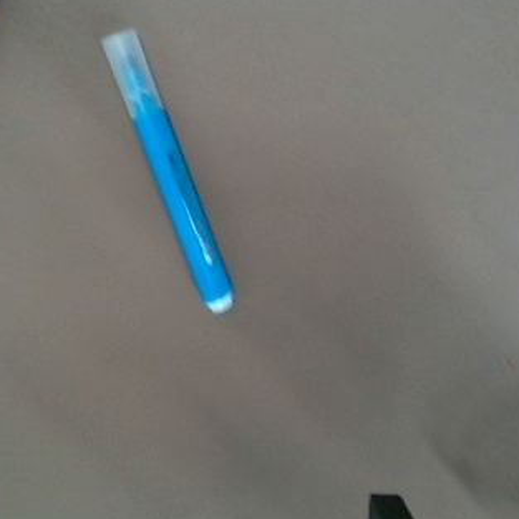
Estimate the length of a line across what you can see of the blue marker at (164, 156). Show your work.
Physical span ≈ 13.6 cm
Edge pixels: (117, 32), (223, 311)
Apparent span = sqrt((223 - 117)^2 + (311 - 32)^2) = 298 px
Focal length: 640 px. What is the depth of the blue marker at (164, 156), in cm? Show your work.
Distance from the camera = focal length * physical span / apparent span = 640 * 13.6 / 298 = 29.2 cm
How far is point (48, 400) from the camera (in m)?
0.360
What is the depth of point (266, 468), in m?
0.357
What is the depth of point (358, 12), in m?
0.261
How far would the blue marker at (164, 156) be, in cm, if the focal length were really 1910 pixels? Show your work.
Distance from the camera = focal length * physical span / apparent span = 1910 * 13.6 / 298 = 87.2 cm
